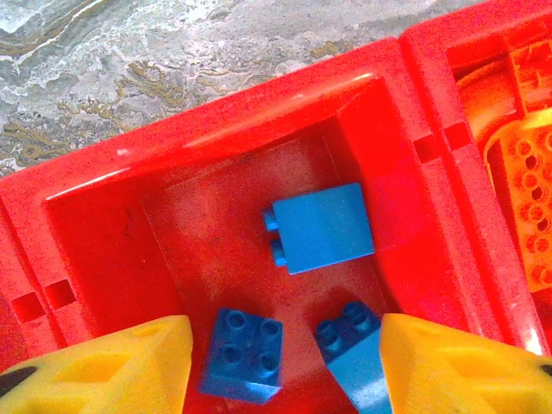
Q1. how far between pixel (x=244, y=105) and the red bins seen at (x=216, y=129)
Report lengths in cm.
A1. 1.0

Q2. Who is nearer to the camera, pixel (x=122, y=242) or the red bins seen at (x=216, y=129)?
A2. red bins seen at (x=216, y=129)

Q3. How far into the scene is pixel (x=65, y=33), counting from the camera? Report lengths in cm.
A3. 16.1

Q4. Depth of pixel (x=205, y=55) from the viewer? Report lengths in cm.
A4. 16.8

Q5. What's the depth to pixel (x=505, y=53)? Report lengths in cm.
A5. 14.7

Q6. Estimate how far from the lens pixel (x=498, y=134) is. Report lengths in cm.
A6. 15.5

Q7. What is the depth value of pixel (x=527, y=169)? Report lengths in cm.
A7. 16.4

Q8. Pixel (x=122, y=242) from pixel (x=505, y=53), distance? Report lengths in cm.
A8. 17.9

